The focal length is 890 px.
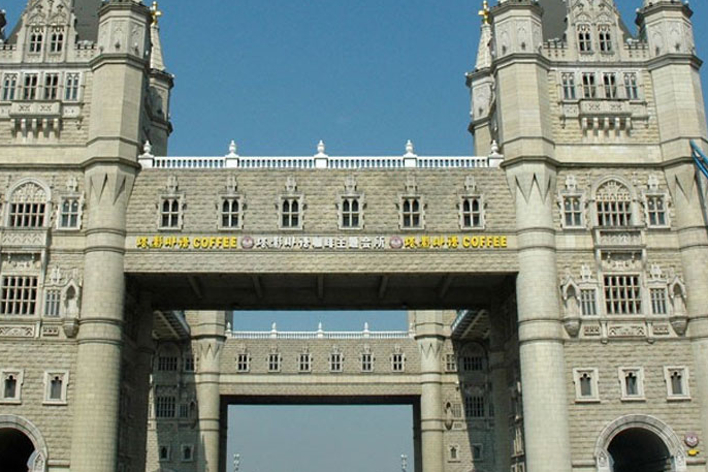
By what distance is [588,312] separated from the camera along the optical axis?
4470 cm

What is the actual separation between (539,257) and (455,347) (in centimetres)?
3545

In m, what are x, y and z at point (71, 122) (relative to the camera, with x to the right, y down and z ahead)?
(-15.08, -6.06, 46.95)

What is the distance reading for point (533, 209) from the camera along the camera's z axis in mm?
45647

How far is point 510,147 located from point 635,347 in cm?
1199

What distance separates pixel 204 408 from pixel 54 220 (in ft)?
117

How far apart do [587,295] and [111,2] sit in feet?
97.6

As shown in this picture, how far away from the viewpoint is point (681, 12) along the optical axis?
159ft

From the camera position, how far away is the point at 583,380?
144 feet

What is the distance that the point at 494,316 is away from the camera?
5236 centimetres

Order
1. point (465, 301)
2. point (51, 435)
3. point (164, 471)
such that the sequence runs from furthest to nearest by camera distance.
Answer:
point (164, 471)
point (465, 301)
point (51, 435)

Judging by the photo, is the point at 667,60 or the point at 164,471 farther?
the point at 164,471

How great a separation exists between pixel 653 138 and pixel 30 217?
1298 inches

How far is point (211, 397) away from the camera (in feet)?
255

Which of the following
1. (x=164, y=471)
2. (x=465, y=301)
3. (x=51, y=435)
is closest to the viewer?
(x=51, y=435)

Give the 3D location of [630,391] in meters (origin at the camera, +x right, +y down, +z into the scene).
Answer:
(13.50, 7.62, 43.69)

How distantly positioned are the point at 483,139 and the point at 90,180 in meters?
26.6

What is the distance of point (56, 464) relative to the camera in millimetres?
42300

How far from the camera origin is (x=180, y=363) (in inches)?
3107

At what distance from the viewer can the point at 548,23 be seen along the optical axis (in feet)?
169

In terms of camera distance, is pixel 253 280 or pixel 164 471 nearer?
pixel 253 280

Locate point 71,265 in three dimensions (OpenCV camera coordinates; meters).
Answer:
(-14.40, 1.53, 44.93)
